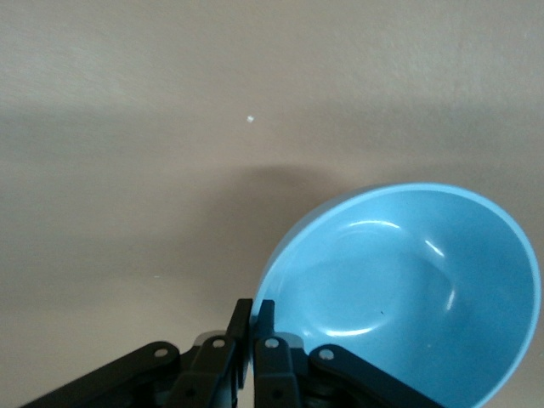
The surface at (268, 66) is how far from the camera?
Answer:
207 mm
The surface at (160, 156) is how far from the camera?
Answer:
221 mm
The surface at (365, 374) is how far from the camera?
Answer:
101 mm
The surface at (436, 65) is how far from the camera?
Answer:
210 mm
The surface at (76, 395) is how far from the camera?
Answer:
92 mm
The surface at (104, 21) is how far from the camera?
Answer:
195 mm
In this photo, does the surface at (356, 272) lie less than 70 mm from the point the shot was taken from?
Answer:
No
